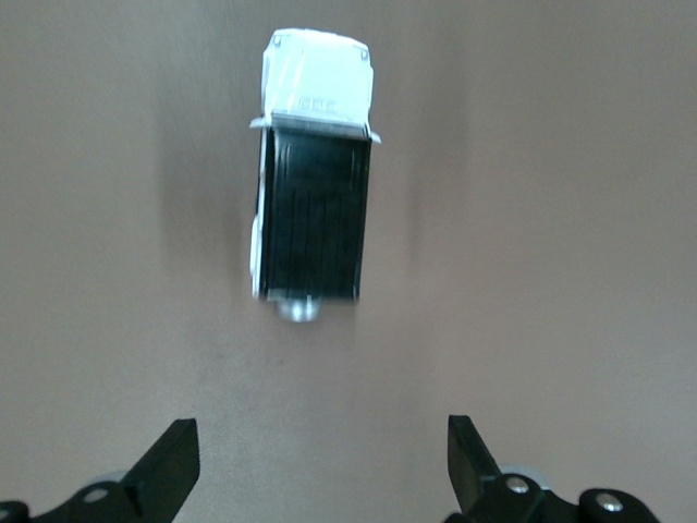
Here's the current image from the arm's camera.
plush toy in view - false
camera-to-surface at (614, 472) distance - 11 inches
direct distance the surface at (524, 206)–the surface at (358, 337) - 5 inches
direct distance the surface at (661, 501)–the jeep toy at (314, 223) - 12 inches
